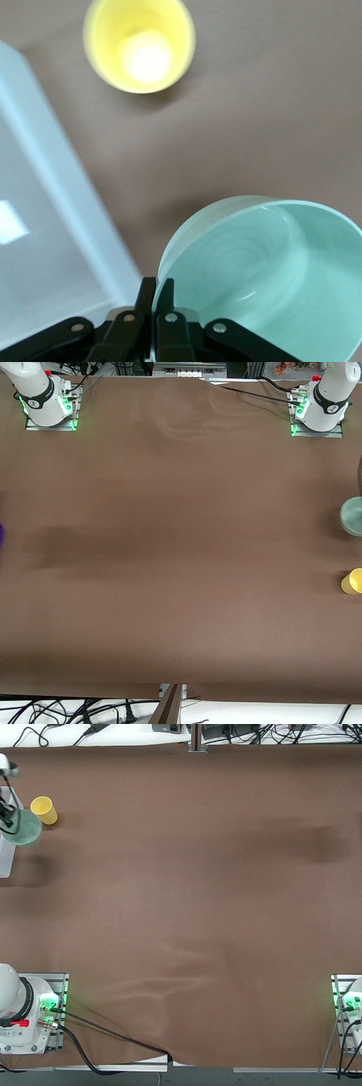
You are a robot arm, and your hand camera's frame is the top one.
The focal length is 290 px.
### Relative to the bowl at (271, 280), how far back does point (108, 54) sit (cm)?
~7.5 cm

### How far does the bowl at (271, 280) sit from point (100, 66) (cm)?
~19.9 cm

### depth from camera for point (298, 264)
Use cm.
~18.1 cm

